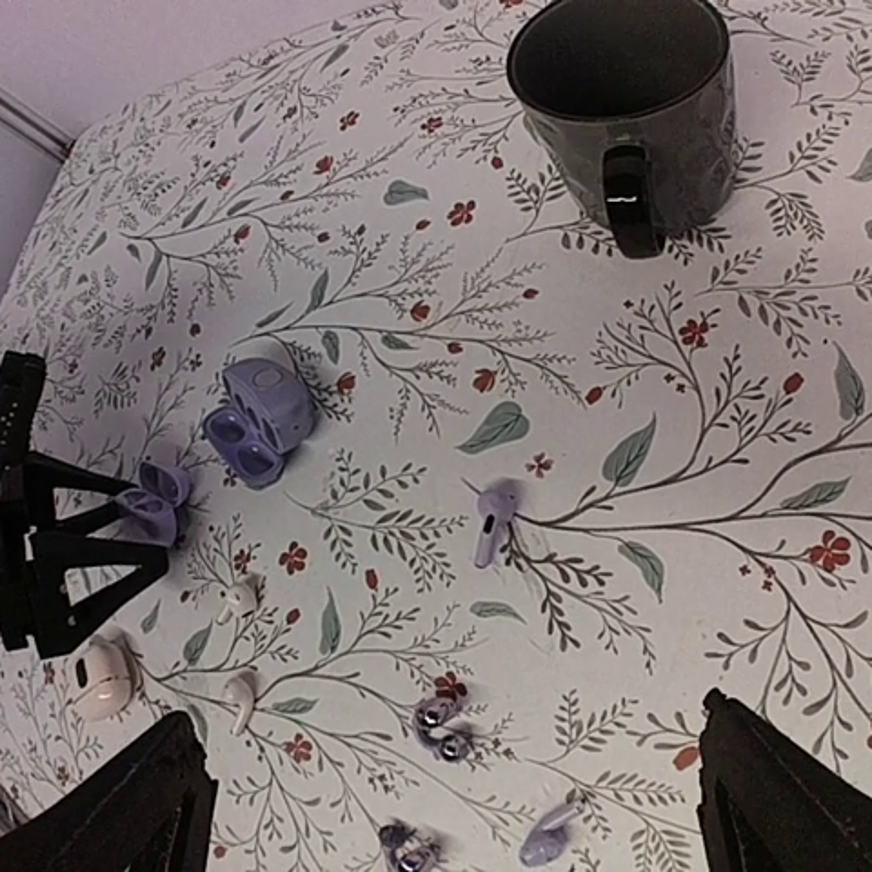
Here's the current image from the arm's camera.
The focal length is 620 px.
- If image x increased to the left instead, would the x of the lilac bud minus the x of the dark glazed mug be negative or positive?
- positive
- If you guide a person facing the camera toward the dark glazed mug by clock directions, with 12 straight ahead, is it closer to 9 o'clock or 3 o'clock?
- 9 o'clock
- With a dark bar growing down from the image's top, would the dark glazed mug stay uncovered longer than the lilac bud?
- no
